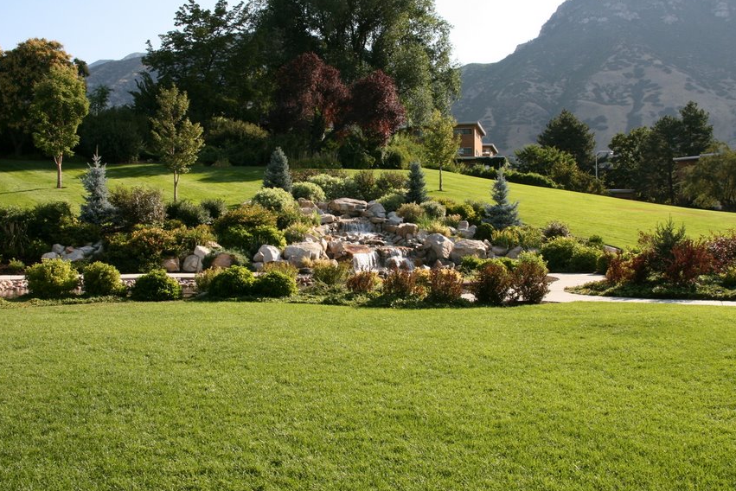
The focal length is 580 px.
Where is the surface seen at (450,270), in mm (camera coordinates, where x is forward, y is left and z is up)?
(11067, -1552, -464)

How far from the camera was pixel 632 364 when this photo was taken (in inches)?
236

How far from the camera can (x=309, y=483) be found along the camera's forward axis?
144 inches

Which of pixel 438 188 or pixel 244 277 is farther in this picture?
pixel 438 188

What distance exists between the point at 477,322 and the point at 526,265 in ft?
9.09

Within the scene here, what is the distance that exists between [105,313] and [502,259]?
385 inches

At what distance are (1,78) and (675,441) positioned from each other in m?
30.2

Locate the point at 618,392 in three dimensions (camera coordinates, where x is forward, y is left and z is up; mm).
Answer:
(5173, -2193, -1289)

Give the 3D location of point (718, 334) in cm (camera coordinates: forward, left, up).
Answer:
(704, -416, -106)

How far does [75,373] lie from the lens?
218 inches

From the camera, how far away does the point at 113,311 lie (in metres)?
8.98

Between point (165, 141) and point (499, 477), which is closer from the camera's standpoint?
point (499, 477)

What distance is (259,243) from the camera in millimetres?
15629

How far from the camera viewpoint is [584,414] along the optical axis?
467 centimetres

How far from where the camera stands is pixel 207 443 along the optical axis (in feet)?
13.6

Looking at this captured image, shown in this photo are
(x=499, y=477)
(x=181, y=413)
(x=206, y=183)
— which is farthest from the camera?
(x=206, y=183)

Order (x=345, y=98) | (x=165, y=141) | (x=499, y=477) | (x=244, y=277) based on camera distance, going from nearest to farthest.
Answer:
1. (x=499, y=477)
2. (x=244, y=277)
3. (x=165, y=141)
4. (x=345, y=98)

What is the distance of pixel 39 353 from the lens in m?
6.20

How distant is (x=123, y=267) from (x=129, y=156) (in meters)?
15.2

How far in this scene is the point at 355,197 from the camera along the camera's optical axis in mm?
22824

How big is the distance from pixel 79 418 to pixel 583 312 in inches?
276

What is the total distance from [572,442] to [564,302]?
6744 millimetres

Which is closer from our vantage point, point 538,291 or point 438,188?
point 538,291
